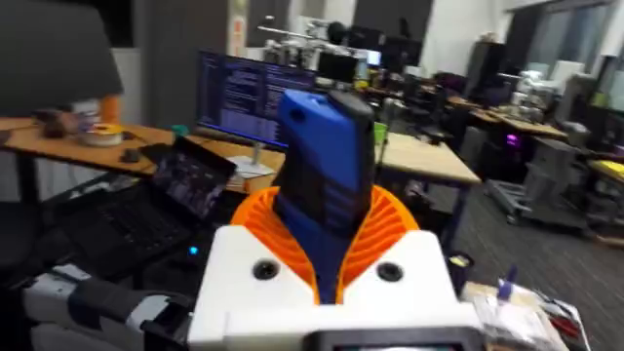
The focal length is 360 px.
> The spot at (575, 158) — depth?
11.4 feet
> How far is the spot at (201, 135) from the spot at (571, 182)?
11.5 feet
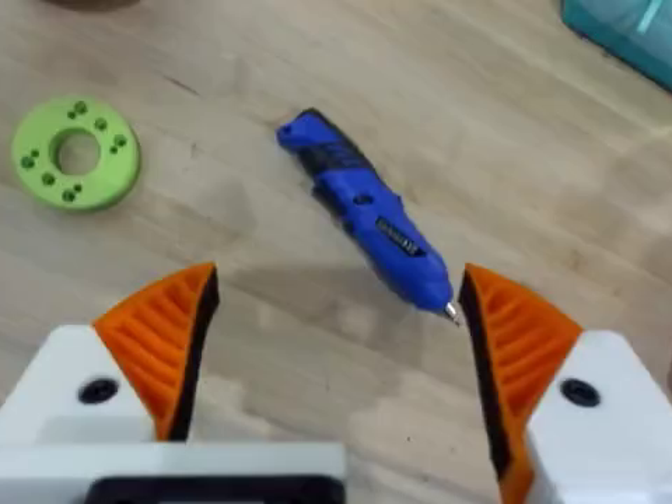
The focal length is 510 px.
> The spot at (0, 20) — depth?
1.3 feet
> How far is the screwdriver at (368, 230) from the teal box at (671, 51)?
1.1 feet
